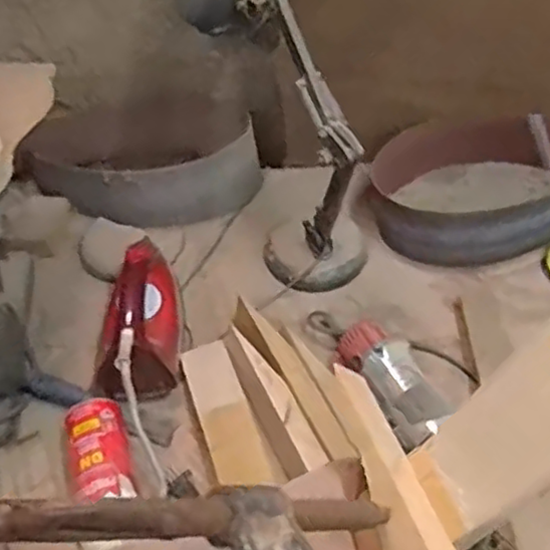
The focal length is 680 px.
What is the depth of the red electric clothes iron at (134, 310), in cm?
83.5
